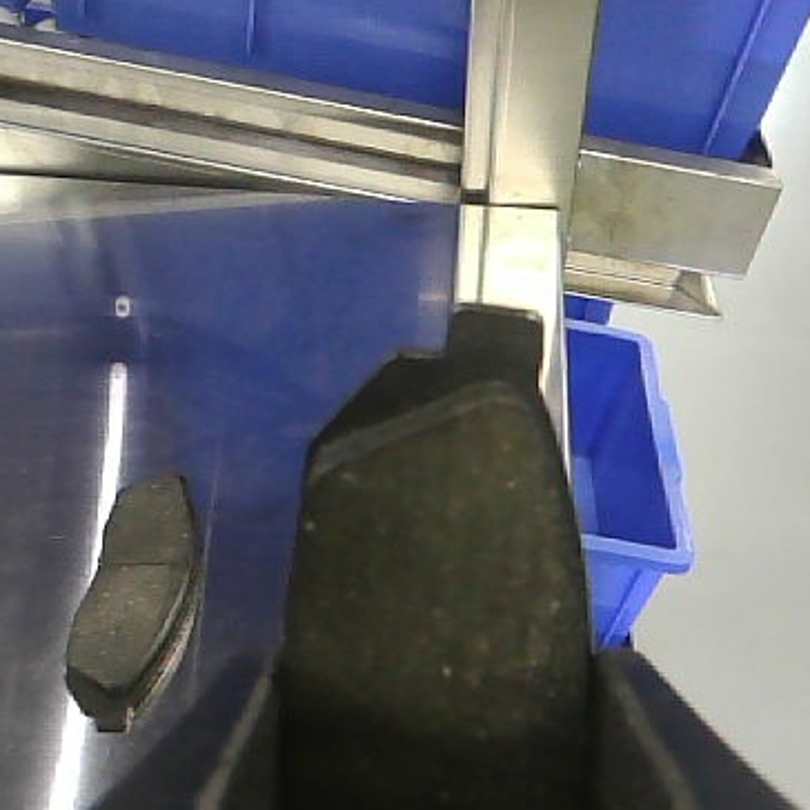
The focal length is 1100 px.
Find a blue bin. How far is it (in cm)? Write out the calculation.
Location: (626, 470)
Opposite edges: (606, 327), (645, 605)
Size in pixels = sqrt((645 - 606)**2 + (605 - 327)**2) = 281 px
True size ~ 31.3 cm
Distance from the camera = focal length * true size / size in pixels = 1100 * 31.3 / 281 = 122.5 cm
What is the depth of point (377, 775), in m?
0.110
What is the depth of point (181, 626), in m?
0.384
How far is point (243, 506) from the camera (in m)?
0.433
